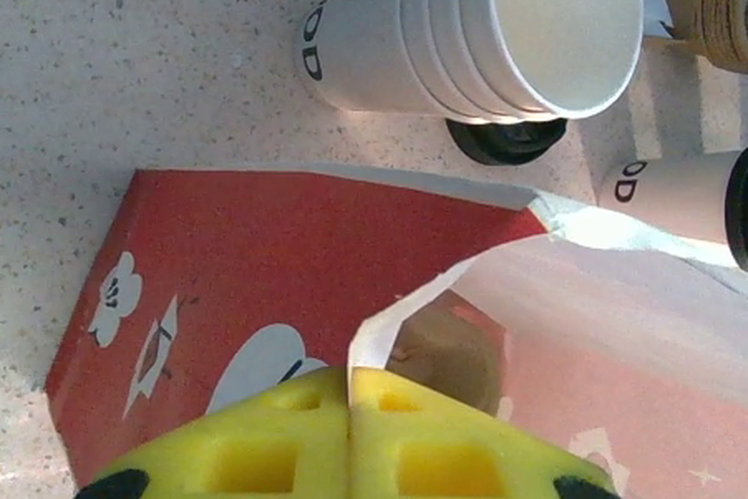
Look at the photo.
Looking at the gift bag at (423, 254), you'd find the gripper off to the left in this shot.
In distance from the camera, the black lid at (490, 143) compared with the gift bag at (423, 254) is farther.
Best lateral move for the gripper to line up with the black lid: right.
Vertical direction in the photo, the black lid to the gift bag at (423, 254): down.
